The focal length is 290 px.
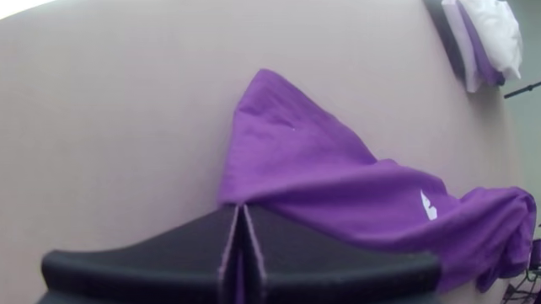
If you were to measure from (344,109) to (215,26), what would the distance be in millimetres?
153

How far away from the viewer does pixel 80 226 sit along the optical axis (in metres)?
0.17

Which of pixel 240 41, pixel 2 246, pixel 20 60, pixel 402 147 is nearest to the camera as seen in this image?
pixel 2 246

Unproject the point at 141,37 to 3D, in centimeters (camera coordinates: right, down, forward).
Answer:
(-10.6, -9.5, 21.0)

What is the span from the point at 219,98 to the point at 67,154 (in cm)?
12.8

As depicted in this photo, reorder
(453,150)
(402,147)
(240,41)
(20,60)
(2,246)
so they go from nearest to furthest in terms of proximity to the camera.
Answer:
(2,246) → (20,60) → (240,41) → (402,147) → (453,150)

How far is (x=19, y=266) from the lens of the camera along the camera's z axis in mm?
137

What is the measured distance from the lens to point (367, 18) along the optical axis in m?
0.35

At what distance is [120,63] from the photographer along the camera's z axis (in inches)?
7.81

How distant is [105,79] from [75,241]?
0.12 m

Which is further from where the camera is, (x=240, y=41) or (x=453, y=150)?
(x=453, y=150)

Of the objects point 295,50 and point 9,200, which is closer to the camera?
point 9,200

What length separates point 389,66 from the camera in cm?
35.1

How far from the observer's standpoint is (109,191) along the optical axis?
0.18m

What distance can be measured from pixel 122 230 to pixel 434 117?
0.42 m

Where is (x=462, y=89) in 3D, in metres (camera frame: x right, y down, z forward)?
(0.372, -0.111, 0.462)

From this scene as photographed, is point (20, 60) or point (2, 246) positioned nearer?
point (2, 246)

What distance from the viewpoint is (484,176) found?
0.45 m

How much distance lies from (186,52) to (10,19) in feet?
0.56

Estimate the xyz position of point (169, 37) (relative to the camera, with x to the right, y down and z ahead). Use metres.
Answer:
(-0.084, -0.097, 0.221)

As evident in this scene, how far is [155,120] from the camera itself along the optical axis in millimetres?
205

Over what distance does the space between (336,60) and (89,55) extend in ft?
0.81

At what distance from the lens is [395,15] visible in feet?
1.30
